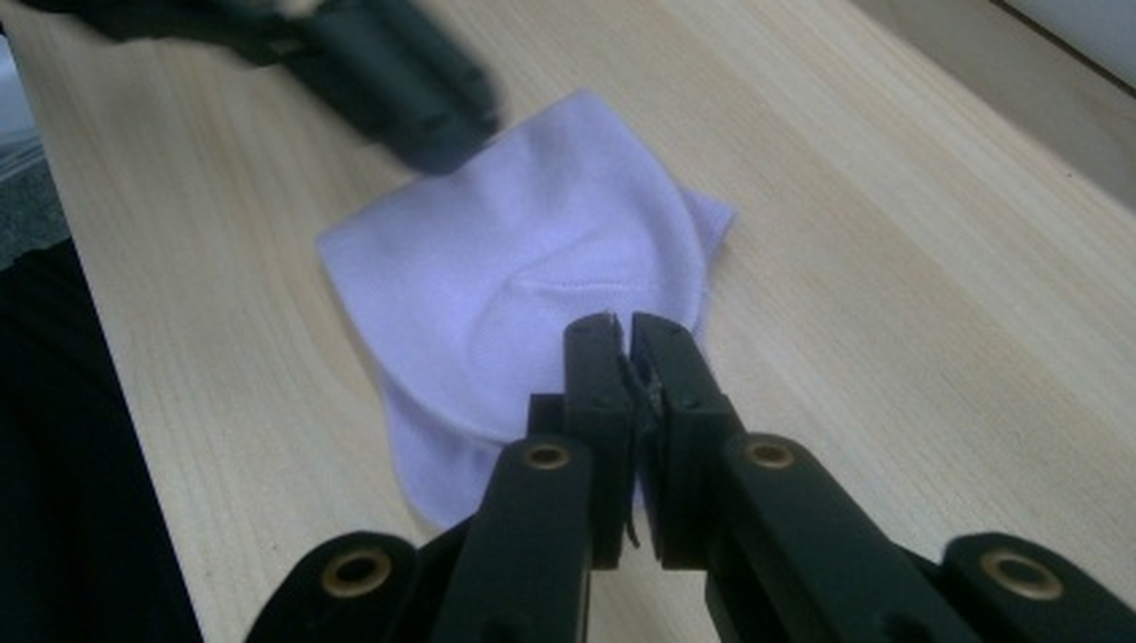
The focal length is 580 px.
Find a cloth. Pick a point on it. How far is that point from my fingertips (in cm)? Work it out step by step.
Where the fingertips would meet: pixel (613, 355), depth ≈ 11.2 cm
Cloth: pixel (537, 253), depth ≈ 11.5 cm
Ahead = object depth - fingertip depth = 11.5 - 11.2 = 0.3 cm
Right of the fingertips ≈ -1.5 cm
Down from the fingertips ≈ -2.0 cm
Total distance = √(ahead² + right² + down²) = √(0.3² + (-1.5)² + (-2.0)²) = 2.5 cm
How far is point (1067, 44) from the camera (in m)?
0.163
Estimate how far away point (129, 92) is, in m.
0.192
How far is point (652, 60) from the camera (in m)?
0.178
